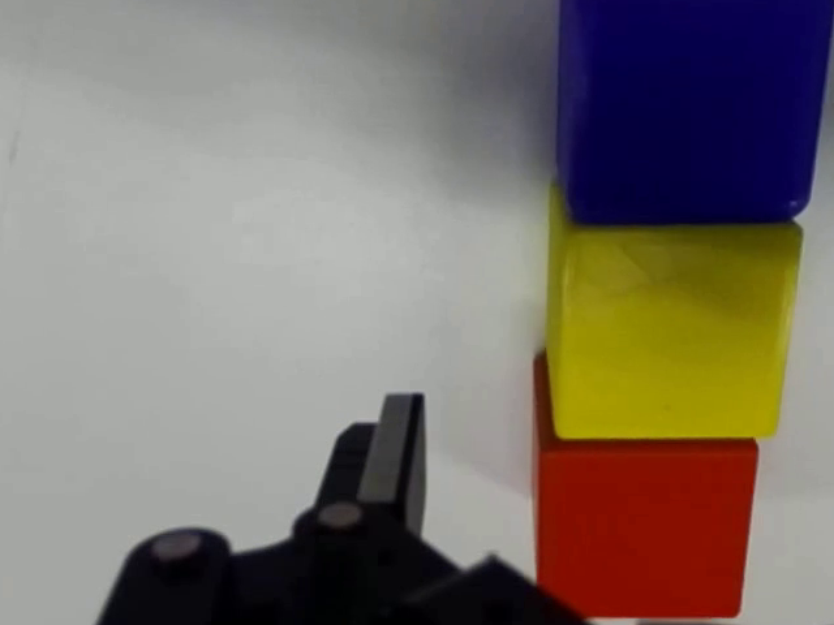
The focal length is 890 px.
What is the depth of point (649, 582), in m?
0.215
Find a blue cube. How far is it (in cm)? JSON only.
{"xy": [697, 95], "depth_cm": 17.1}
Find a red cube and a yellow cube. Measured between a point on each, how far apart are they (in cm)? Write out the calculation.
Red cube: at (653, 530), depth ≈ 20.9 cm
Yellow cube: at (679, 328), depth ≈ 19.0 cm
Difference across the image ≈ 4.8 cm
Depth difference = 20.9 − 19.0 = 1.9 cm
Total distance = √(difference across the image² + depth difference²) = √(4.8² + 1.9²) = 5.2 cm
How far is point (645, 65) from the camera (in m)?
0.169
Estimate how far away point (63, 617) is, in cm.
28.4
